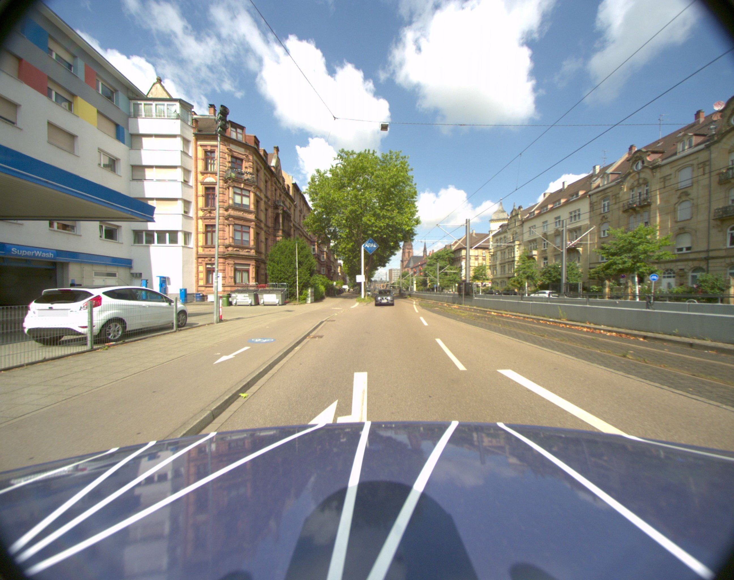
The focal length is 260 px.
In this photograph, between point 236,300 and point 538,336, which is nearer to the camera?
point 538,336

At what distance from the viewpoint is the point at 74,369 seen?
477 centimetres

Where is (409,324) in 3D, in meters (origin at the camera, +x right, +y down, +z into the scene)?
(1.87, 1.41, 11.63)

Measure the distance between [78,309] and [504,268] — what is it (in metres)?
70.7

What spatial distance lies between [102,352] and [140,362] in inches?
61.3

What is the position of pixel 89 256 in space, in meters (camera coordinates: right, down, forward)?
(-20.57, -2.70, 19.00)

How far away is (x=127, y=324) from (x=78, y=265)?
18.7m

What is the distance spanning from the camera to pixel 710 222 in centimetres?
2592

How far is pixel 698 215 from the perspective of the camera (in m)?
27.0

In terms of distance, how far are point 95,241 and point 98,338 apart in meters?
20.5

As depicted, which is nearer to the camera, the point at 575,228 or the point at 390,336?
the point at 390,336

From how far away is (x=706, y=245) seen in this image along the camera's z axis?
26.3 meters

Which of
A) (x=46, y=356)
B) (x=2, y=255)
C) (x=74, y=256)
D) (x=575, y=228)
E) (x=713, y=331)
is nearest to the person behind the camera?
(x=46, y=356)

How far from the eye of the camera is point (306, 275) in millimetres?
23989

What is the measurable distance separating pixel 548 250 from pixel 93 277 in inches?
2457

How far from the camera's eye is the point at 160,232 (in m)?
22.8

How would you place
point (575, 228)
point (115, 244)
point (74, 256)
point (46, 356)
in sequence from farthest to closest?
point (575, 228) > point (115, 244) > point (74, 256) > point (46, 356)

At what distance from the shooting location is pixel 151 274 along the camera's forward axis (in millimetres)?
22705

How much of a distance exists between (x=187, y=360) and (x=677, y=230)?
45710 millimetres

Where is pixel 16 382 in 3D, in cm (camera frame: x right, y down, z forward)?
(-557, 142, 408)

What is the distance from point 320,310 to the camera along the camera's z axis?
763 inches

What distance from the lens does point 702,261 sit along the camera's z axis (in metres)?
26.7

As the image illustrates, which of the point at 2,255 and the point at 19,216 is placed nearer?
the point at 19,216
